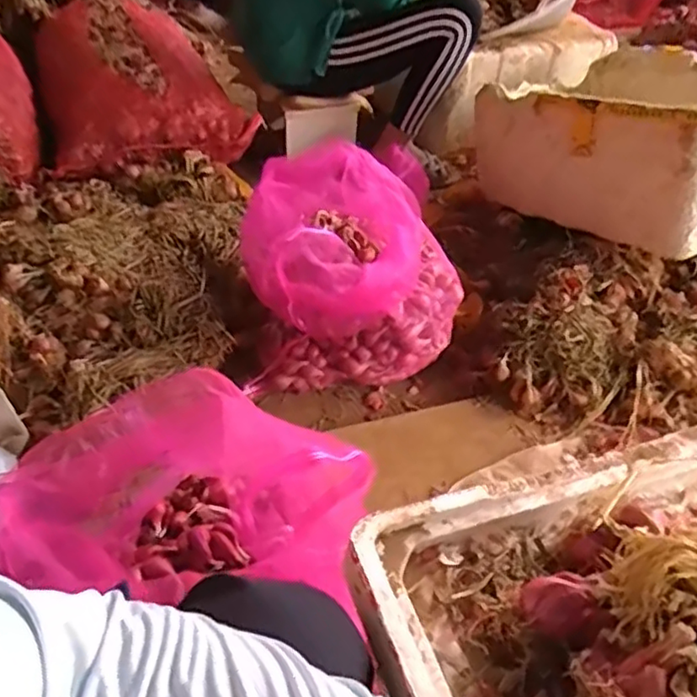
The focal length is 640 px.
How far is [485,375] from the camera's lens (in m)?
1.128

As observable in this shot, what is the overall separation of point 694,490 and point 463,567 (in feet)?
0.753

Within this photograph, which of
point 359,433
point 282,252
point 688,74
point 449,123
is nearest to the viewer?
point 282,252

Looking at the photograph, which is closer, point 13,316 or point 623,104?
point 13,316

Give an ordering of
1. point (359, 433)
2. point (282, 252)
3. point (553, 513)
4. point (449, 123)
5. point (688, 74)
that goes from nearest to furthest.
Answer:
point (553, 513) → point (282, 252) → point (359, 433) → point (688, 74) → point (449, 123)

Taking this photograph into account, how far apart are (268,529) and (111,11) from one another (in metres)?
1.518

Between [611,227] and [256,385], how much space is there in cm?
79.1

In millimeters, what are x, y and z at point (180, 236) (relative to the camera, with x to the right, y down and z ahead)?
(-309, -205, 1186)

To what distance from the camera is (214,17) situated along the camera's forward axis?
2206 mm

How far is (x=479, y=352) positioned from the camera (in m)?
1.144

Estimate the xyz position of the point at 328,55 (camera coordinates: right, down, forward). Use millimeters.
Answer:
(-45, -665, 1460)

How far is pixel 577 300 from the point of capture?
3.943 feet

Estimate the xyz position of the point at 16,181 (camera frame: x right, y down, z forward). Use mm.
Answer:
(-637, -320, 1235)

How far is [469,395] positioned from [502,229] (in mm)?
553

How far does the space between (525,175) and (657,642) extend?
1.246 meters

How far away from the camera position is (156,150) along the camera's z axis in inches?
52.78

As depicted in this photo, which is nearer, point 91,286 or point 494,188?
point 91,286

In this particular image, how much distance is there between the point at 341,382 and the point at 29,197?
705 millimetres

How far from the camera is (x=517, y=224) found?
1532mm

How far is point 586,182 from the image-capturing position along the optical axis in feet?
4.339

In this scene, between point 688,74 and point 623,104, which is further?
point 688,74

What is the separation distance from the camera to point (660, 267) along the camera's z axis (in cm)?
130.3

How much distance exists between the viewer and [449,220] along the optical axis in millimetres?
1463
